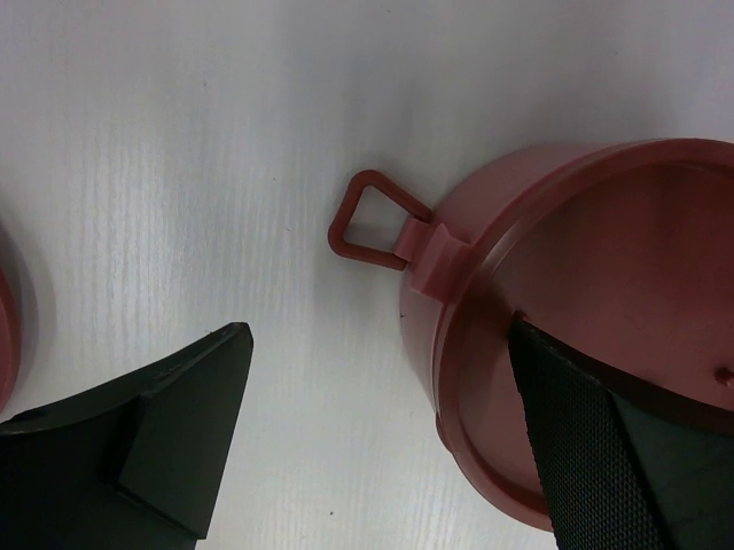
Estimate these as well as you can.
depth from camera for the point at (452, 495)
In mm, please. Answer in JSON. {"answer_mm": 241}
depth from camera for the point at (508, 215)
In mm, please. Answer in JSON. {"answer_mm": 133}
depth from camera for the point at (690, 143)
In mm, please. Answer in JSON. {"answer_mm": 133}
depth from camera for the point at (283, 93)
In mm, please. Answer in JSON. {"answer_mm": 179}
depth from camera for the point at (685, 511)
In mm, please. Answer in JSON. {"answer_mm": 64}
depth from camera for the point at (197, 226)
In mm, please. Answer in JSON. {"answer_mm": 189}
